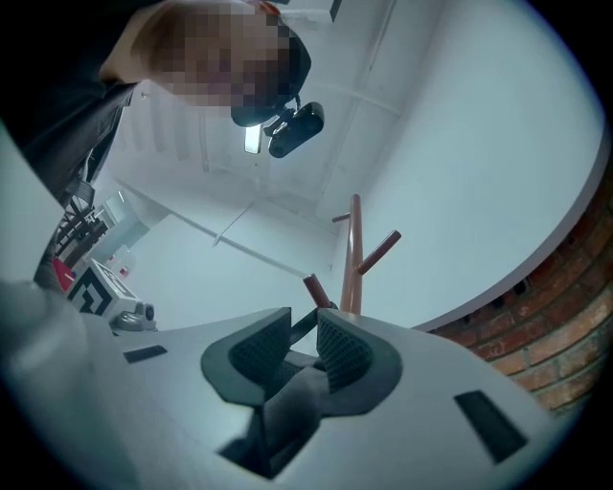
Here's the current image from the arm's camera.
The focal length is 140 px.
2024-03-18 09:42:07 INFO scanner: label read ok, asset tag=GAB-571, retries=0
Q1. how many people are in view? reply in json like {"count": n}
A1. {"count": 1}

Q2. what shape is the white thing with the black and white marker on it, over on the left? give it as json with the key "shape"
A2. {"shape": "box"}

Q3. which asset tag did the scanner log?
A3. the scanner logged asset tag GAB-571.

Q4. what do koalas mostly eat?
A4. koalas mostly eat eucalyptus leaves.

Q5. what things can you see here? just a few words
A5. person in a cap, wooden stand, gripper, brick wall, marker box

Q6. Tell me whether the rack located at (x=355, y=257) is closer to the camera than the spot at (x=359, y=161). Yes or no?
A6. Yes.

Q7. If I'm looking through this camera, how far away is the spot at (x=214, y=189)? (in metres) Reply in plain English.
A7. The picture puts the spot at (x=214, y=189) at a depth of 2.18 metres.

